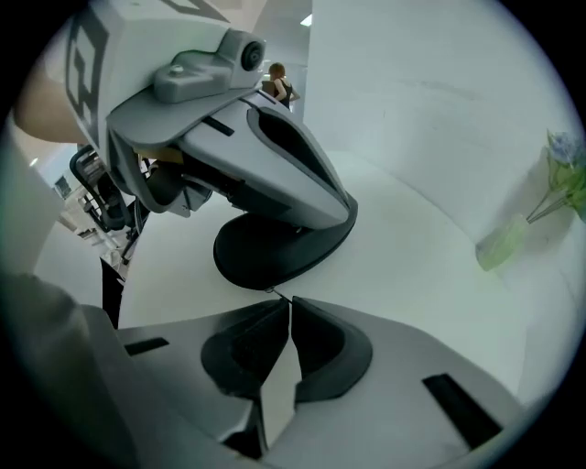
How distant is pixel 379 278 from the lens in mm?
136

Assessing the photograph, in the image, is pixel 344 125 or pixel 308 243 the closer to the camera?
pixel 308 243

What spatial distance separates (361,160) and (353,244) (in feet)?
1.26

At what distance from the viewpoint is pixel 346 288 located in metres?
0.13

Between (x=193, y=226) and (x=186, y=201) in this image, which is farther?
(x=193, y=226)

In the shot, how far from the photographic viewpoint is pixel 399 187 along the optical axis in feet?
0.97

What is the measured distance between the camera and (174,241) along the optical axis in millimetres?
151

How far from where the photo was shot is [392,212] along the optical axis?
0.720 feet

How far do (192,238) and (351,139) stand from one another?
58.6 centimetres

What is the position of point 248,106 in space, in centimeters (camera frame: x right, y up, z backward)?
(-3.1, 8.9, -7.6)

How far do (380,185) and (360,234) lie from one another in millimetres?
197

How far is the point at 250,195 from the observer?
0.08 m

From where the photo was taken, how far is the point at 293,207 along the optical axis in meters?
0.09

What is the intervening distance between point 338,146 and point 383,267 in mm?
563

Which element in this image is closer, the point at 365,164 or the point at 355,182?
the point at 355,182

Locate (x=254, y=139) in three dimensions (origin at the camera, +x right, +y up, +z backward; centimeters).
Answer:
(-2.2, 5.4, -7.2)

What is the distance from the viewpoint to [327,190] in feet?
0.32

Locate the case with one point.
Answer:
(266, 253)
